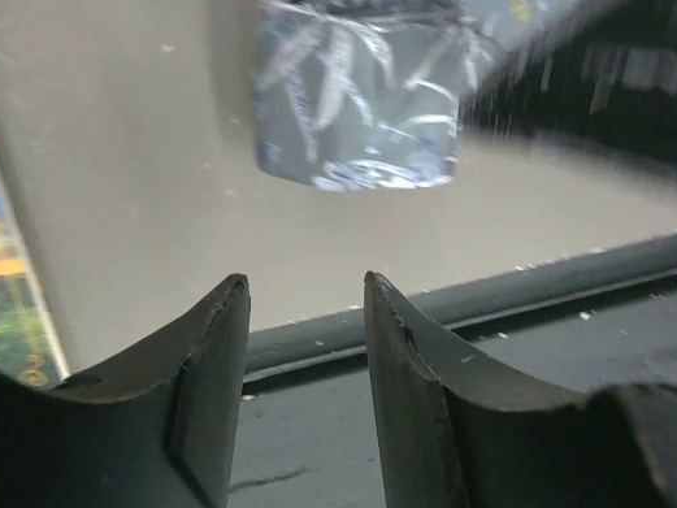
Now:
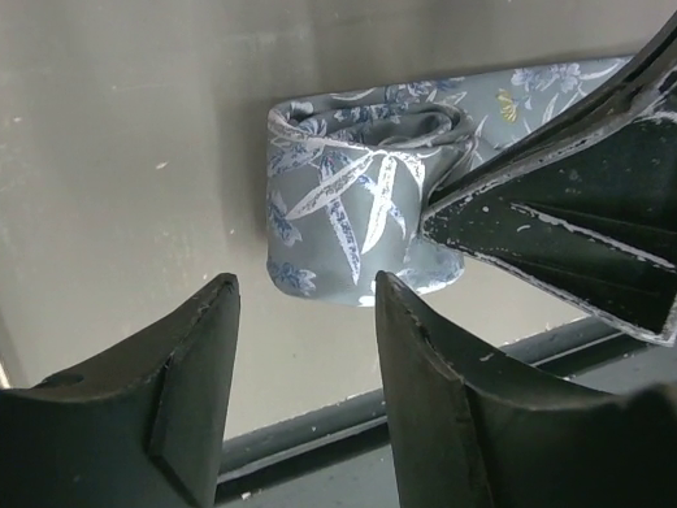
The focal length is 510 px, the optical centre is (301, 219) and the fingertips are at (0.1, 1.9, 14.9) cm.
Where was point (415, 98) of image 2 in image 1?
out of view
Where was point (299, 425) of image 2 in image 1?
[303, 336]
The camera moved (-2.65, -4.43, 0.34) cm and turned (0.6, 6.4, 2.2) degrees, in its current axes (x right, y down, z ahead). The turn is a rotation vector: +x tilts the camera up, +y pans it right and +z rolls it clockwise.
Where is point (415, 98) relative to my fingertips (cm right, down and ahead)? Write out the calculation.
In image 1: out of view, so can't triangulate
Estimated depth ≈ 21.6 cm
Right of the camera = (x - centre x) × depth / focal length = (415 - 301) × 21.6 / 510 = 4.8 cm
Down from the camera = (y - centre y) × depth / focal length = (98 - 219) × 21.6 / 510 = -5.1 cm
From the fingertips = (right, down, depth) - fingertips = (4.8, -5.1, 21.6) - (0.1, 1.9, 14.9) = (4.7, -7.0, 6.7) cm
Is that point where the fingertips would close? no
